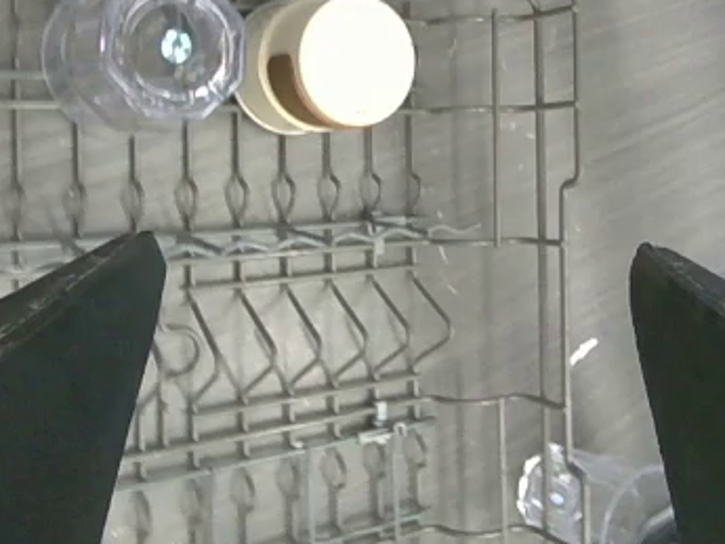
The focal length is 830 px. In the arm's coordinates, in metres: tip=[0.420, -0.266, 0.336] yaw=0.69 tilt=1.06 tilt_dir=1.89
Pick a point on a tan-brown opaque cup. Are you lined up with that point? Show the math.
Tan-brown opaque cup: at (328, 59)
Spot straight below the gripper: (60, 223)
Error right in the picture ≈ 0.102 m
Error up in the picture ≈ 0.080 m
Picture right, in the arm's axes = (cos(yaw), sin(yaw)) = (cos(0.69), sin(0.69)) = (0.771, 0.637)
Picture up, in the arm's axes = (-sin(yaw), cos(yaw)) = (-0.637, 0.771)
Move = error right · picture right + error up · picture up = 0.102 · (0.771, 0.637) + 0.080 · (-0.637, 0.771) = (0.028, 0.127) m
Target = tip + move = (0.420, -0.266) + (0.028, 0.127) = (0.448, -0.139) m
Distance to move = √(0.028² + 0.127²) = 0.130 m
Lined up (within 0.02 m)? 0.130 ≥ 0.02, so no
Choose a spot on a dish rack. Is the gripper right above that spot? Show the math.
Dish rack: at (356, 381)
Spot straight below the gripper: (60, 223)
Error right in the picture ≈ 0.175 m
Error up in the picture ≈ -0.098 m
Picture right, in the arm's axes = (cos(yaw), sin(yaw)) = (cos(0.69), sin(0.69)) = (0.771, 0.637)
Picture up, in the arm's axes = (-sin(yaw), cos(yaw)) = (-0.637, 0.771)
Move = error right · picture right + error up · picture up = 0.175 · (0.771, 0.637) + (-0.098) · (-0.637, 0.771) = (0.197, 0.036) m
Target = tip + move = (0.420, -0.266) + (0.197, 0.036) = (0.617, -0.230) m
Distance to move = √(0.197² + 0.036²) = 0.200 m
Lined up (within 0.02 m)? 0.200 ≥ 0.02, so no
